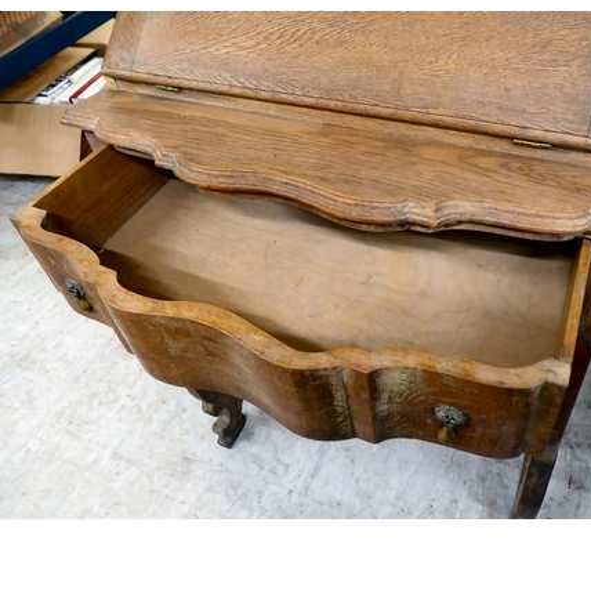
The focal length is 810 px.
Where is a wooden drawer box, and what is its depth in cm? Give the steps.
Location: (318, 308)
Opposite edges: (20, 229), (566, 370)
Span in pixels = sqrt((566 - 20)**2 + (370 - 229)**2) = 564 px
Real span ~ 77.6 cm
Depth = focal length * real span / span in pixels = 810 * 77.6 / 564 = 111.4 cm
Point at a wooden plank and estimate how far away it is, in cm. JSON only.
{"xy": [380, 170], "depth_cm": 103.2}
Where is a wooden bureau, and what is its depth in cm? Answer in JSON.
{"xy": [366, 211], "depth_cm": 99.5}
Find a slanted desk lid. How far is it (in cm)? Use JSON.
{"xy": [427, 66], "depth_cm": 104.1}
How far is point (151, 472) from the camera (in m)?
1.47
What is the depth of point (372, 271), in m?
1.18
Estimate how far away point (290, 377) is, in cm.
94.4
